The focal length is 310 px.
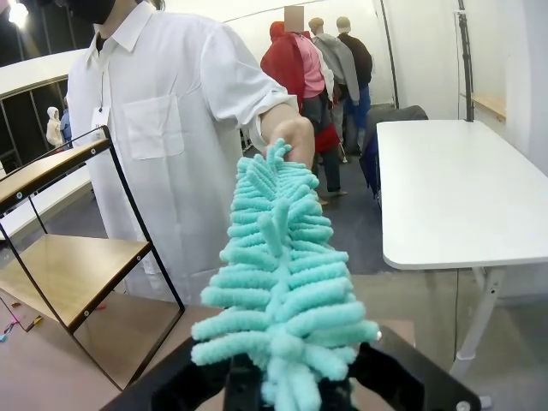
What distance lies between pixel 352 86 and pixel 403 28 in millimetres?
975

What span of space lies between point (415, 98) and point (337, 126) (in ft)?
3.276

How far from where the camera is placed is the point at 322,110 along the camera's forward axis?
7.482ft

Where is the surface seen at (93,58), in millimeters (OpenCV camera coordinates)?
(-416, -356, 564)

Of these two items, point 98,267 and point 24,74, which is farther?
point 24,74

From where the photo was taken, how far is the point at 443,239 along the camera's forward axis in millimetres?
581

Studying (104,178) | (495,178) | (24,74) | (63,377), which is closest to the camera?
(63,377)

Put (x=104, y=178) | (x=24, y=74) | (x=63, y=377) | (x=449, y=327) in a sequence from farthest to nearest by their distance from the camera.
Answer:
(x=24, y=74), (x=449, y=327), (x=104, y=178), (x=63, y=377)

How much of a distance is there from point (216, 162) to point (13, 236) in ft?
4.772

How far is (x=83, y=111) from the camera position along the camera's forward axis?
0.626 meters

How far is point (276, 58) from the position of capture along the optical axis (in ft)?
6.700

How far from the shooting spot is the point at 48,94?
5.174 m

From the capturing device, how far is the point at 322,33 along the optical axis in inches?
106.52

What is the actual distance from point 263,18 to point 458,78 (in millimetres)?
3174

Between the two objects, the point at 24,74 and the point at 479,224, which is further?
the point at 24,74

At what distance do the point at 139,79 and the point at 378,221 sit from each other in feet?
6.619

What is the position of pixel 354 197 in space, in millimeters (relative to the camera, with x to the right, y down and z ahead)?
(699, -133, 2615)

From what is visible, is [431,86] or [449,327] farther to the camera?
[431,86]

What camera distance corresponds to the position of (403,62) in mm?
2941

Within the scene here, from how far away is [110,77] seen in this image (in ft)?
1.845

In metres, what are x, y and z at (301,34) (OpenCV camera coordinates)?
(0.207, -1.340, 2.054)

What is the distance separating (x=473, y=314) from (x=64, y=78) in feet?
25.381

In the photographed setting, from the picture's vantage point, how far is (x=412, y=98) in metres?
3.111
